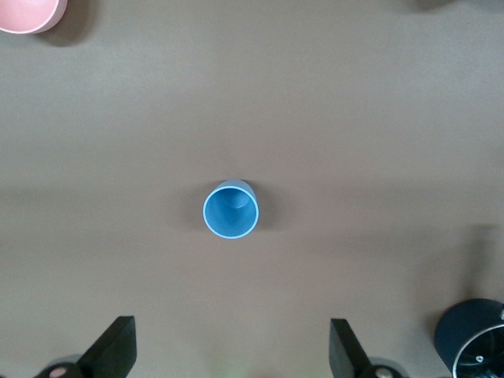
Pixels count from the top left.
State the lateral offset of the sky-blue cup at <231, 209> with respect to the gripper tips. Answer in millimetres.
Close to 30 millimetres left.

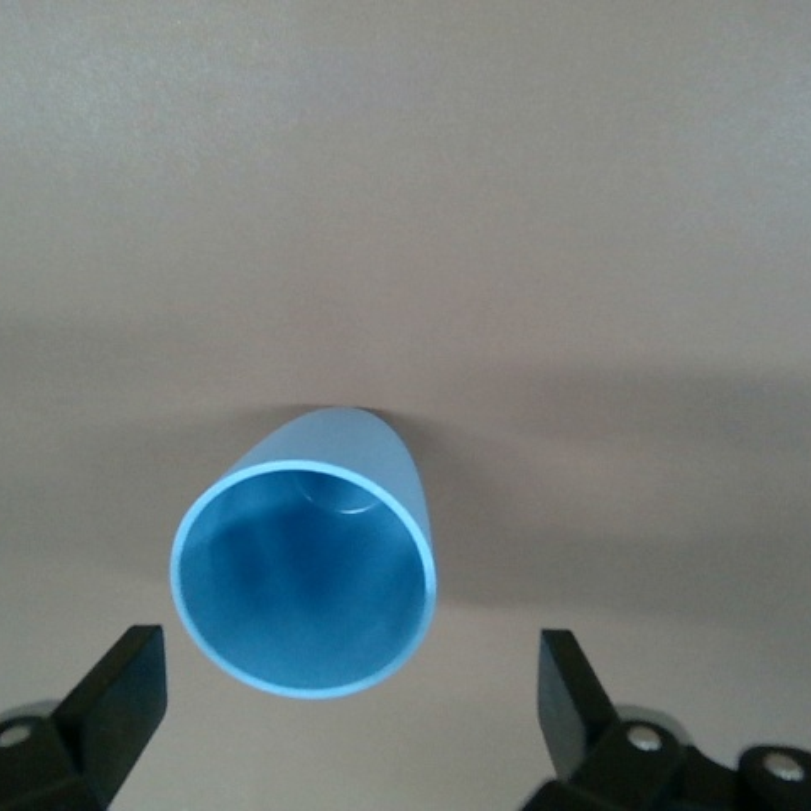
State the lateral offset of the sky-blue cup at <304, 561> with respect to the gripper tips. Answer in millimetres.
Close to 27 millimetres left.

